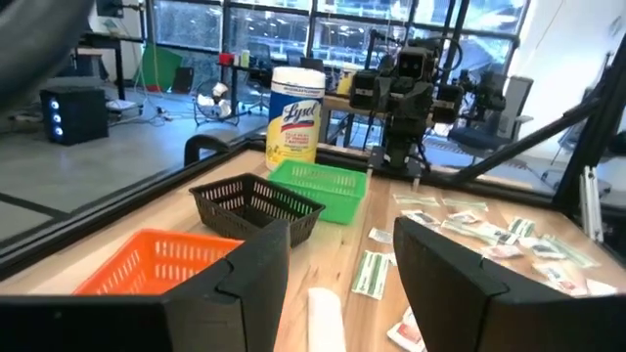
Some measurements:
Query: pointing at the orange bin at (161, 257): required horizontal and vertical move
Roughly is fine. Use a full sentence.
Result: In the plane perpendicular to the gripper's axis, the tool must move to align with the orange bin at (161, 257) by 17 cm to the left and 13 cm down.
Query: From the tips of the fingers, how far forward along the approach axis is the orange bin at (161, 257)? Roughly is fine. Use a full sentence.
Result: Counting only the direction the gripper points, the orange bin at (161, 257) is ahead of the jaw tips by 18 cm.
